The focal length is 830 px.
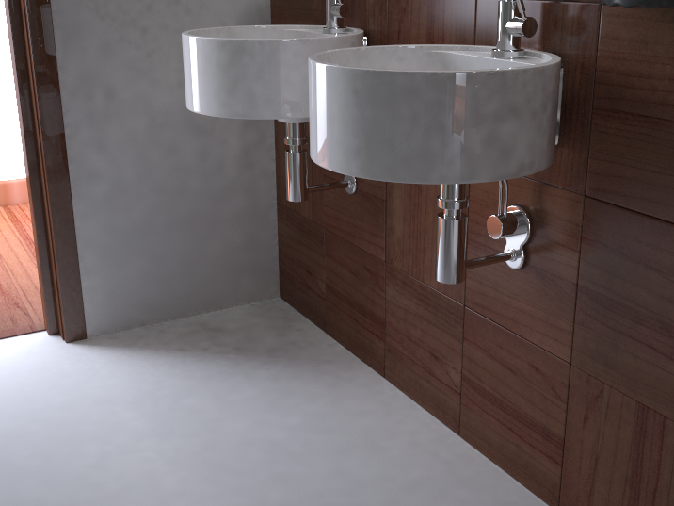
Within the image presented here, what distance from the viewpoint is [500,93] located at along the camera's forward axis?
121cm

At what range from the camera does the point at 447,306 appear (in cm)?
184

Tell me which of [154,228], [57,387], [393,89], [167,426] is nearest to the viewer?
[393,89]

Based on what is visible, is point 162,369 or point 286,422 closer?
point 286,422

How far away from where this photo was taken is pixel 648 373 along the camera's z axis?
136cm

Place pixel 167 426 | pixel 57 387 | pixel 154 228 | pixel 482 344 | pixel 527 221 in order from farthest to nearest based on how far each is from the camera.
1. pixel 154 228
2. pixel 57 387
3. pixel 167 426
4. pixel 482 344
5. pixel 527 221

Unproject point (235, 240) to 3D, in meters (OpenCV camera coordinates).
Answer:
(-0.31, -0.04, 2.53)

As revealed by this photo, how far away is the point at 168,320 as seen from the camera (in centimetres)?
250

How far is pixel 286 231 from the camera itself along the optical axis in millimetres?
2536

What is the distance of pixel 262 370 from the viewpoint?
2199mm

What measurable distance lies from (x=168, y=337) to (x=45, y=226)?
1.51 feet

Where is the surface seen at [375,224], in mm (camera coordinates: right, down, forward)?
(94, -70, 2052)

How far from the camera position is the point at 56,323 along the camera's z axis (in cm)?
242

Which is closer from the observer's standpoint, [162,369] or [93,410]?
[93,410]

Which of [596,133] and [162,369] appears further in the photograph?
[162,369]

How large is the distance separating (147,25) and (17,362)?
0.97 m

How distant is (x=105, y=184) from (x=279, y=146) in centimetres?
51

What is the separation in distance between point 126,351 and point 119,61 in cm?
79

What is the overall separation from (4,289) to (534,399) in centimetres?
185

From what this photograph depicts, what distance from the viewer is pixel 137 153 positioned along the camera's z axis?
2.31 metres

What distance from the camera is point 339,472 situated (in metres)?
1.76

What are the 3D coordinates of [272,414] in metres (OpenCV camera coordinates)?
(-0.15, 0.38, 1.99)

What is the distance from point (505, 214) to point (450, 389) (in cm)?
51
